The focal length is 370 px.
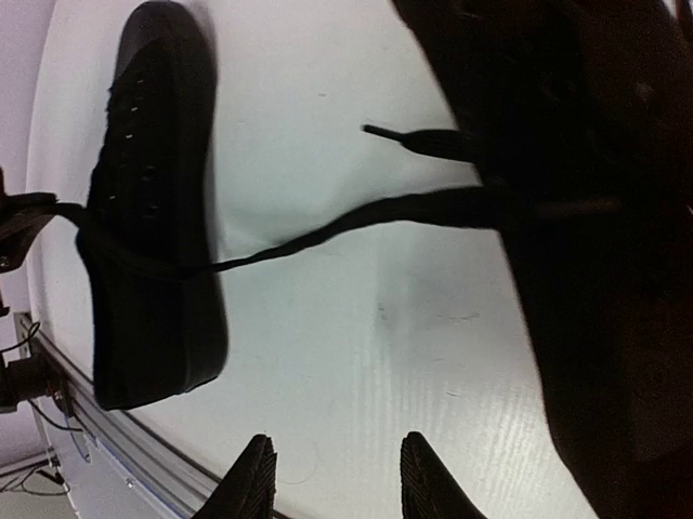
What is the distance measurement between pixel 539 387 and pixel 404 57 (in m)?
0.139

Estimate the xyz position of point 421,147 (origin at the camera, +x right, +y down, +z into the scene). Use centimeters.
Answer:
(3.1, -4.3, 13.5)

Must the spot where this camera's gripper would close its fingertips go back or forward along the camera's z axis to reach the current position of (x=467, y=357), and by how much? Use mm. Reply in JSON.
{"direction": "forward", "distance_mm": 39}

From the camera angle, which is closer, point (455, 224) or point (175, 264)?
point (455, 224)

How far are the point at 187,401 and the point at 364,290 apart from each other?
0.168 metres

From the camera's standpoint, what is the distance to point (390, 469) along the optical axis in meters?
0.155

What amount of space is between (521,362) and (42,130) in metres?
0.655

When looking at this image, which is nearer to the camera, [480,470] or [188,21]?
[480,470]

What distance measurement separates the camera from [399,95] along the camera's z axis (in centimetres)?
13.9

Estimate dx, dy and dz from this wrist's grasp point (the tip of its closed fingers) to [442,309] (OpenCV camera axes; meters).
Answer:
(0.037, -0.032, 0.044)

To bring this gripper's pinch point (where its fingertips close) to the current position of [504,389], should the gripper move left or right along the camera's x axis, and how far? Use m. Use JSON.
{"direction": "right", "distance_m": 0.060}

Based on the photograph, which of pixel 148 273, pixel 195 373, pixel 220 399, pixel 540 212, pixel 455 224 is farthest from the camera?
pixel 220 399

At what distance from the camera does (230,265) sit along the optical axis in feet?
0.634

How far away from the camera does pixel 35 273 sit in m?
0.478

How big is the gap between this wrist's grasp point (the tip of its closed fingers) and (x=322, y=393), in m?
0.079

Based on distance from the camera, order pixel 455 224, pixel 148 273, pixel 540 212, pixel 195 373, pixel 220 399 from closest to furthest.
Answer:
1. pixel 540 212
2. pixel 455 224
3. pixel 148 273
4. pixel 195 373
5. pixel 220 399

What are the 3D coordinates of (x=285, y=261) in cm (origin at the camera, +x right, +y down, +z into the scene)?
(-2.5, 0.0, 17.6)

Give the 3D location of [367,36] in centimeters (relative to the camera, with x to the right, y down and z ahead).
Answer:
(1.3, -9.8, 14.3)

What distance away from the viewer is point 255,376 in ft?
0.642

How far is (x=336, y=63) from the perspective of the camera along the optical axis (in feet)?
0.500

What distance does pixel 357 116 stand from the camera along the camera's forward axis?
0.150m

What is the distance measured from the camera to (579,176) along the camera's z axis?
0.063 meters

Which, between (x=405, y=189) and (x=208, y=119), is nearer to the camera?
(x=405, y=189)

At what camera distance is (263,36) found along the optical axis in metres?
0.174

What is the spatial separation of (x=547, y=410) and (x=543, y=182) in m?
0.088

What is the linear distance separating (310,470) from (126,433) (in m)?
0.226

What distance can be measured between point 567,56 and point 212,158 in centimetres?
18.3
